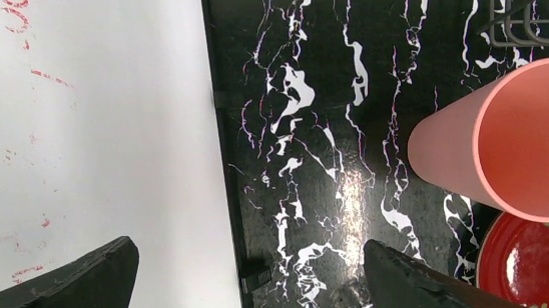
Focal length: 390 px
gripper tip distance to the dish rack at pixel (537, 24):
33.8 centimetres
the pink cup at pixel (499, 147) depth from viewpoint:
30.0 centimetres
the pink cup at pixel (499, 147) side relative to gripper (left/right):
Right
